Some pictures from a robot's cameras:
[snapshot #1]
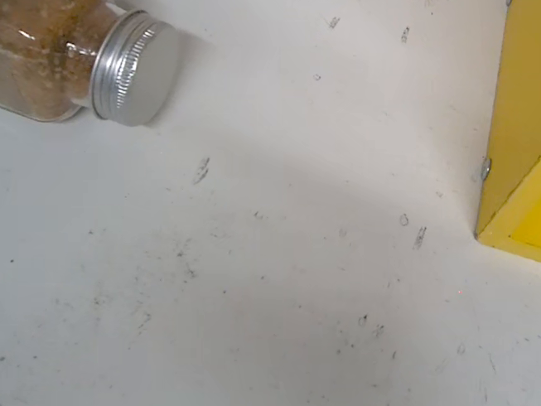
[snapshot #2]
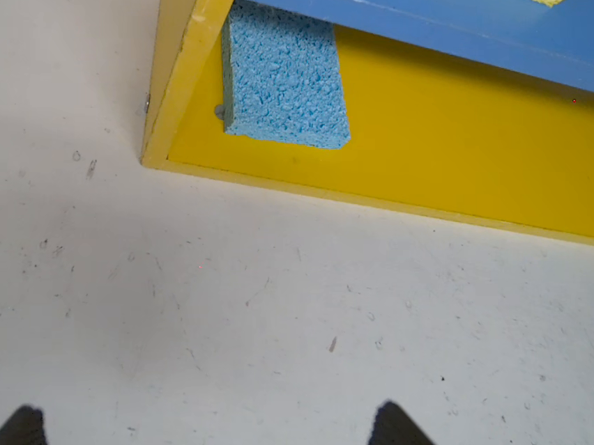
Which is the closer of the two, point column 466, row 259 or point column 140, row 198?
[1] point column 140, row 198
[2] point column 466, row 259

1

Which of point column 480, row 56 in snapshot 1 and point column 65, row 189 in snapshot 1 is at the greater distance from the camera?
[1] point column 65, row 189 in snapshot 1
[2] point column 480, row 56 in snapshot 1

2

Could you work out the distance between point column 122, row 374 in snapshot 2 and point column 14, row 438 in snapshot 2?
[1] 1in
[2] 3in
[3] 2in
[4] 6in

4

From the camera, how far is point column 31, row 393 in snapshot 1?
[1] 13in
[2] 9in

2

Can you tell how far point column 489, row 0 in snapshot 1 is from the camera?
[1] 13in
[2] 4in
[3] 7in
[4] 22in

1

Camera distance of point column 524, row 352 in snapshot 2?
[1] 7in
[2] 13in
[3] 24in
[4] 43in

2

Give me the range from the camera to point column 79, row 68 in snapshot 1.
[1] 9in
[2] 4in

1

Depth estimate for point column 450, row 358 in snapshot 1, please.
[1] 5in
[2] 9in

2

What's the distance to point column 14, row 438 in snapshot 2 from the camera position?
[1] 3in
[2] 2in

1

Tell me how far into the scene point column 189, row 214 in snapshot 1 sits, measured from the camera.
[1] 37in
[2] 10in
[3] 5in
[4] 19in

2

